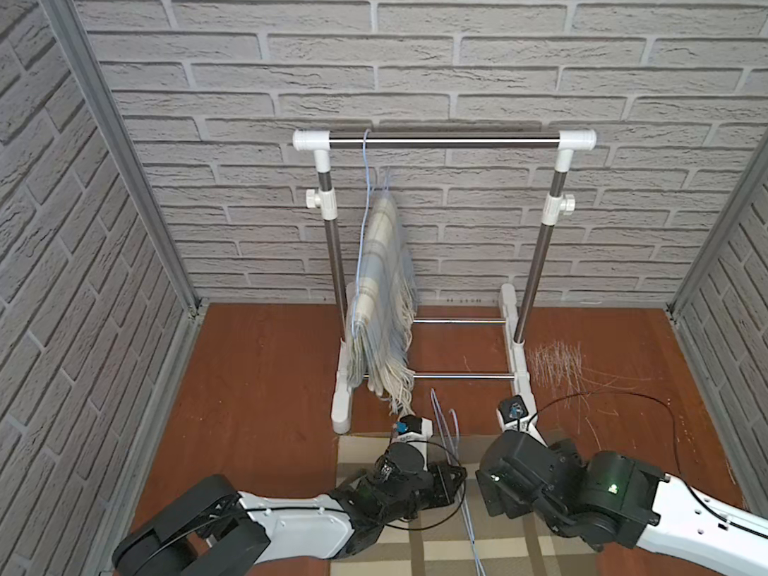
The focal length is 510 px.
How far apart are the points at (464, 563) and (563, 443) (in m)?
0.297
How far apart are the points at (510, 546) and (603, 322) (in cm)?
60.9
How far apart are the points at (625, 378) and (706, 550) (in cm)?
67.5
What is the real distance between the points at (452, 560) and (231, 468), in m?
0.434
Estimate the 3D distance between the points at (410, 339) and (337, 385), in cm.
20.5
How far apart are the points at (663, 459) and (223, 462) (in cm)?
83.6
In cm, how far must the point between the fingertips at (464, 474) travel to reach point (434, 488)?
10.4
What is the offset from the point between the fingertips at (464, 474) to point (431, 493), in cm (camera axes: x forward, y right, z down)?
-9.3, -6.0, 0.7
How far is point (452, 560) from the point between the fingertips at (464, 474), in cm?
14.3
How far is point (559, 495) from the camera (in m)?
0.525
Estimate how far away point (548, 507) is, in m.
0.508
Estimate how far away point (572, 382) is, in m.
1.090
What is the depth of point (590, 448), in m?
0.998
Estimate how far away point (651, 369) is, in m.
1.100
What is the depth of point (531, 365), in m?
1.113
